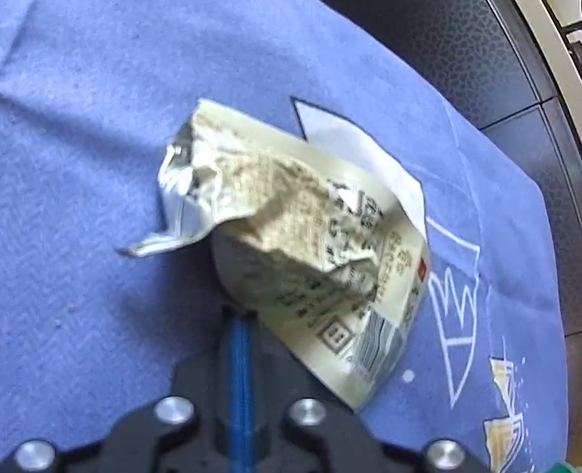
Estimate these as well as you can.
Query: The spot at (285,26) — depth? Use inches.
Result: 6.9 in.
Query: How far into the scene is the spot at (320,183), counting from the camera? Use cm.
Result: 12.6 cm.
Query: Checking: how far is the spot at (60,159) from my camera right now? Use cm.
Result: 10.1 cm.
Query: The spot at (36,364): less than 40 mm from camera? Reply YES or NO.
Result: NO.
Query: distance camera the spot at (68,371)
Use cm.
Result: 9.1 cm.
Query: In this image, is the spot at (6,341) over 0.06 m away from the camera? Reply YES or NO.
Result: YES.
